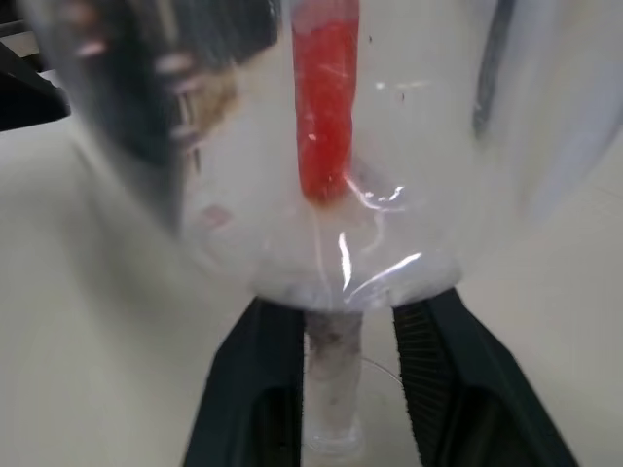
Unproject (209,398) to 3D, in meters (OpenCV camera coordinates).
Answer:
(-0.015, 0.027, 0.061)

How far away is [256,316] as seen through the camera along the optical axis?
0.071 metres

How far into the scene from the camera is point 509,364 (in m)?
0.064

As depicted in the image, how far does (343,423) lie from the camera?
0.296 ft

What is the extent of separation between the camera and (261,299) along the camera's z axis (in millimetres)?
74

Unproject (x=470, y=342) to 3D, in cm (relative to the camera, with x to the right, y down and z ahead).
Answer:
(2.9, 1.9, 6.6)

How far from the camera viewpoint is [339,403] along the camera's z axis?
0.295 feet

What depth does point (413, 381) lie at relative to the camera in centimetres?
7.6

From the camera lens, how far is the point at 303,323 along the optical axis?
72 millimetres

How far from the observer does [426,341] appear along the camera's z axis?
0.069 meters

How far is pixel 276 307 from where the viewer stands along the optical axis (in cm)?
7.2
